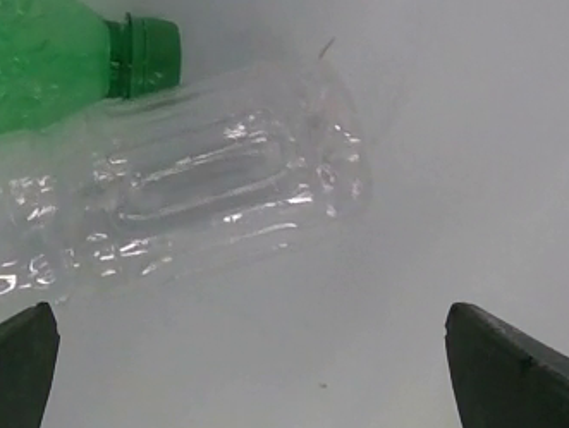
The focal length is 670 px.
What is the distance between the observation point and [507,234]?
272 millimetres

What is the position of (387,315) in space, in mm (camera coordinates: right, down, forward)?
(41, 40, 266)

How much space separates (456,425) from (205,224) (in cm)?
13.0

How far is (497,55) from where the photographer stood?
10.57 inches

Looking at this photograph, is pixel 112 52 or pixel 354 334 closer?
pixel 112 52

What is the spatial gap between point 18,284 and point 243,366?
0.294ft

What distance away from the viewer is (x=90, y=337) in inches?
9.85

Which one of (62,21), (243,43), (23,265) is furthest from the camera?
(243,43)

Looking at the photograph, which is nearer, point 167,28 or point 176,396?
point 167,28

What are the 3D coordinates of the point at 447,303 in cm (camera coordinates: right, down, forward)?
(6.5, 3.6, 26.9)

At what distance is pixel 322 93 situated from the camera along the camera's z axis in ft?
0.85

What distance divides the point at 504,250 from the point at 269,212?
3.78 inches

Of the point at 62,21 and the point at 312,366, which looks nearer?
the point at 62,21

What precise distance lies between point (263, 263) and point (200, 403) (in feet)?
0.20

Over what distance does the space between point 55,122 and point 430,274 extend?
15.2 centimetres

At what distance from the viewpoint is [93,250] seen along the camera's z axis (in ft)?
0.81

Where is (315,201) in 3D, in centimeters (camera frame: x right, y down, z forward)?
(1.2, -0.4, 26.1)

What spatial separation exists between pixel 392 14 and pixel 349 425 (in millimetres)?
161

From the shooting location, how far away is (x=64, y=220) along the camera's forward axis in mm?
235

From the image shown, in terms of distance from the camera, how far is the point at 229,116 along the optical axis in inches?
10.04

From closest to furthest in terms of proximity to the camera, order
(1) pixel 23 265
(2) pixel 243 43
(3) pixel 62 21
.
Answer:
(3) pixel 62 21 → (1) pixel 23 265 → (2) pixel 243 43

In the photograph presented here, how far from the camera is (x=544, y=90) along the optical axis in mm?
272

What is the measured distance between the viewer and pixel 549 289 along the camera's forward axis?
275mm
